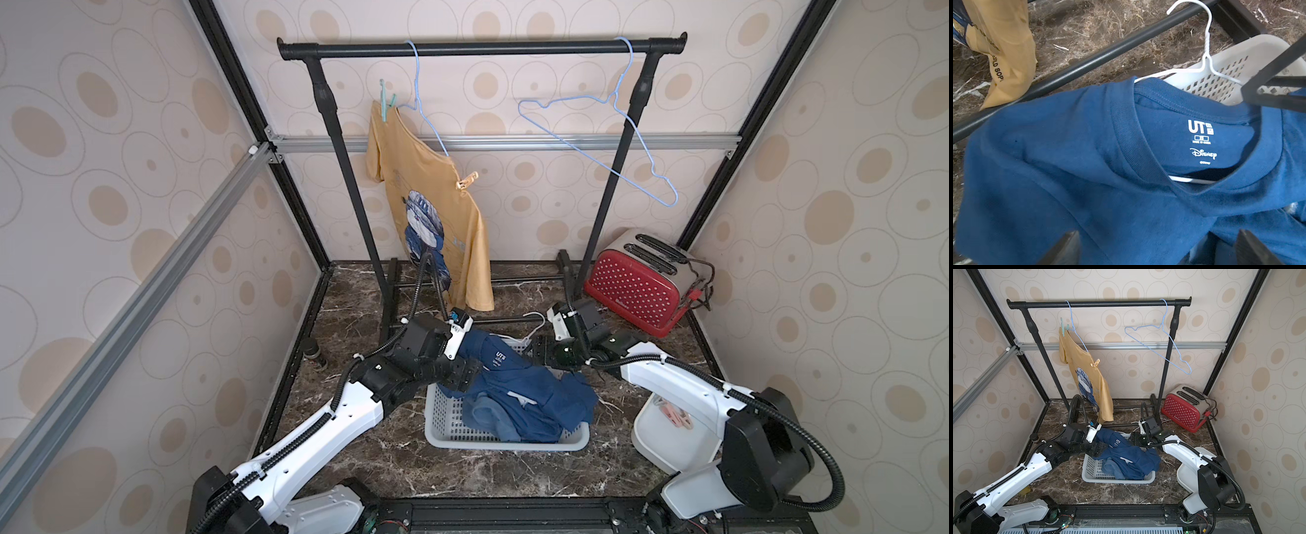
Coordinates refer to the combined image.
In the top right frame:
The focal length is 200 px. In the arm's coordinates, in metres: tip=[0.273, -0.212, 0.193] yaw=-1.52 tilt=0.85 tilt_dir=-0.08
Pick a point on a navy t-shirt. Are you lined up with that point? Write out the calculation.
Navy t-shirt: pixel (1060, 167)
Spot straight below the gripper: (1145, 230)
Error right in the picture ≈ -0.068 m
Error up in the picture ≈ 0.043 m
Picture right, in the arm's axes = (cos(yaw), sin(yaw)) = (cos(-1.52), sin(-1.52)) = (0.051, -0.999)
Picture up, in the arm's axes = (-sin(yaw), cos(yaw)) = (0.999, 0.051)
Move = error right × picture right + error up × picture up = -0.068 × (0.051, -0.999) + 0.043 × (0.999, 0.051) = (0.039, 0.070) m
Target = tip + move = (0.273, -0.212) + (0.039, 0.070) = (0.312, -0.142) m
Distance to move = √(0.039² + 0.070²) = 0.080 m
Lined up (within 0.02 m)? 0.080 ≥ 0.02, so no
